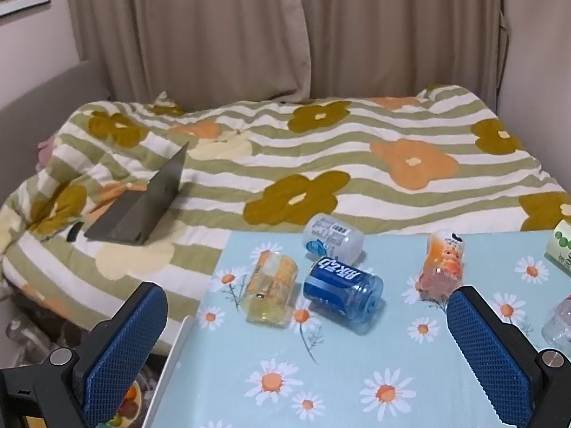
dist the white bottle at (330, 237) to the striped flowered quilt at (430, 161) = 28 inches
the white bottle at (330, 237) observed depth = 18 inches
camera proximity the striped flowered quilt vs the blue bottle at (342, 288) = the blue bottle
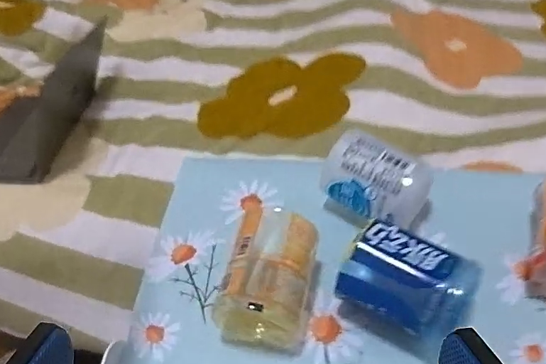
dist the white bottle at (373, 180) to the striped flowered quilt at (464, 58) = 25 inches
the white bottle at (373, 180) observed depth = 13 inches
